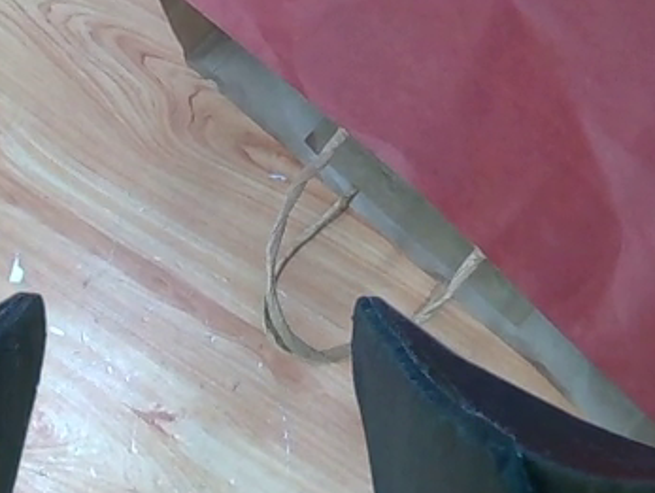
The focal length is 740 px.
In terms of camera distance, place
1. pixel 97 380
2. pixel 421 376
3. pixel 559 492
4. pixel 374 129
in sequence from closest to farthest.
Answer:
pixel 559 492, pixel 421 376, pixel 374 129, pixel 97 380

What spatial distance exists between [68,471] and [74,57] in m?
0.241

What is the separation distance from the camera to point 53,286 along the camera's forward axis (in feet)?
1.322

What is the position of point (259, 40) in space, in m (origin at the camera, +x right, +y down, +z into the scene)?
(-0.029, -0.087, 0.307)

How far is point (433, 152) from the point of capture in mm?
293

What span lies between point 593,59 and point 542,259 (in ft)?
0.265

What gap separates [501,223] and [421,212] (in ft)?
0.401

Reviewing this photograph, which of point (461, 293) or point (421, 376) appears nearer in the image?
point (421, 376)

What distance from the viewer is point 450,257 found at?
1.337 feet

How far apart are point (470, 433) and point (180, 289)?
336mm

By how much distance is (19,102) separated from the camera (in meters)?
0.422

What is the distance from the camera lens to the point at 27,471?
0.384m

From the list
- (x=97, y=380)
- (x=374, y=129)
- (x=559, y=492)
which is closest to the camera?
(x=559, y=492)

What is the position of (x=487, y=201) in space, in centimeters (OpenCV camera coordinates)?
(6.1, -1.8, 29.3)

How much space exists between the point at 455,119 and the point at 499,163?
0.078 ft

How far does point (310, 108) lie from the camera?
0.423m

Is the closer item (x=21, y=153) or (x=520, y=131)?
(x=520, y=131)

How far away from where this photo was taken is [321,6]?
12.07 inches

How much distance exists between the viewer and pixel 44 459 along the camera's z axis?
1.264 feet

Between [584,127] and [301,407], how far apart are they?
20.0 centimetres

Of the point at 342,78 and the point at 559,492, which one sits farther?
the point at 342,78

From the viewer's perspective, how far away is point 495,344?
40.5 cm

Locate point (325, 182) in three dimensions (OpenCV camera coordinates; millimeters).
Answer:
(-2, -36, 417)
